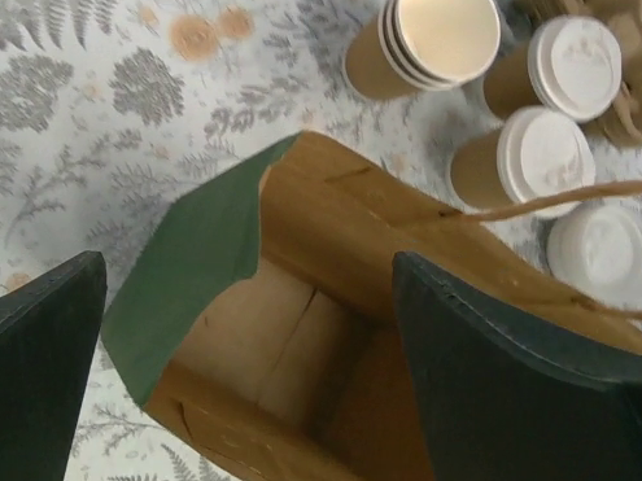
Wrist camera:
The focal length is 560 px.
Distance, the tan paper cup at (525,161) to the round white plastic lid at (575,57)? Round it. Don't use digits.

eleven centimetres

To pick up the tan paper cup at (525,161), how wide is it across? Round it. Don't use digits.

seven centimetres

